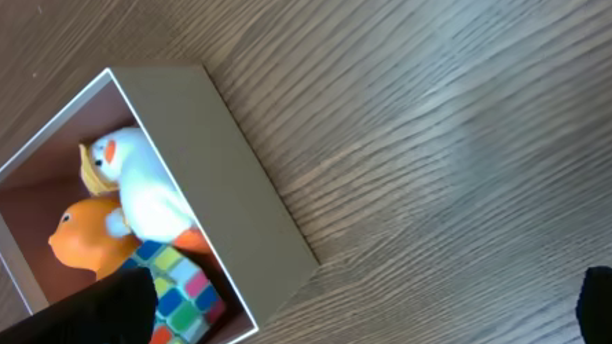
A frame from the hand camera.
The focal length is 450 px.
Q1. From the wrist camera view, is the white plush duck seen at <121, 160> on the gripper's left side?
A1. yep

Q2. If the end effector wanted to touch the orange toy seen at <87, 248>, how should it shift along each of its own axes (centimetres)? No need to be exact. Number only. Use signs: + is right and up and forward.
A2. (-22, -16, 21)

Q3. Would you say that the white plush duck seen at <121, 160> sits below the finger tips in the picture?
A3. nope

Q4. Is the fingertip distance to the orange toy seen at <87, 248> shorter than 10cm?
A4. nope

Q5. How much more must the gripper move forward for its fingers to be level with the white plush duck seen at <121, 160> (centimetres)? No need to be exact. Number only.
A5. 21

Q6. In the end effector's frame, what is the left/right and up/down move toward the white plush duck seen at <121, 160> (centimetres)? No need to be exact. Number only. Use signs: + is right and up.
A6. (-17, -8)

